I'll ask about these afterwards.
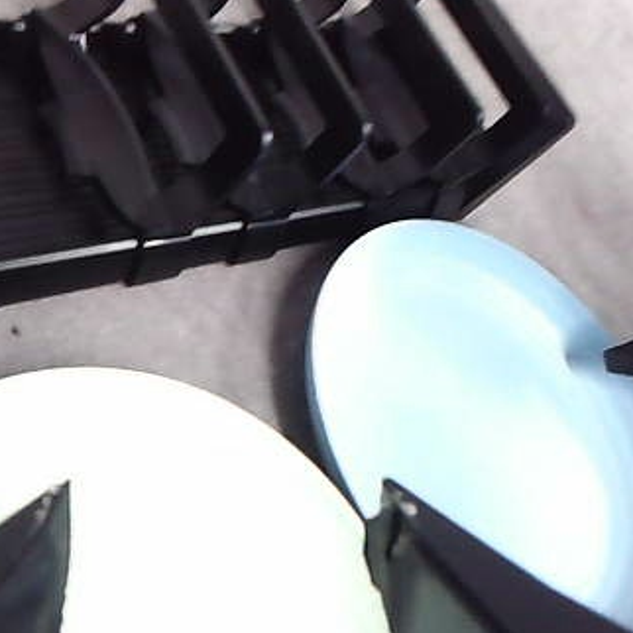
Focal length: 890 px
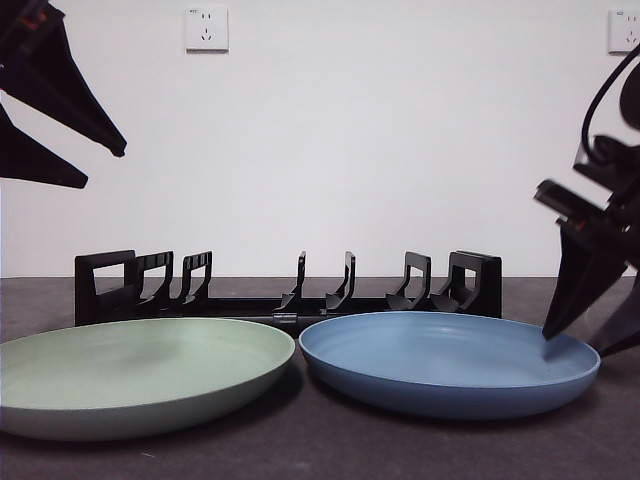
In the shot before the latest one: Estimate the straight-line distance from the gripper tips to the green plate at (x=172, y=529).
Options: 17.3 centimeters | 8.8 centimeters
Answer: 17.3 centimeters
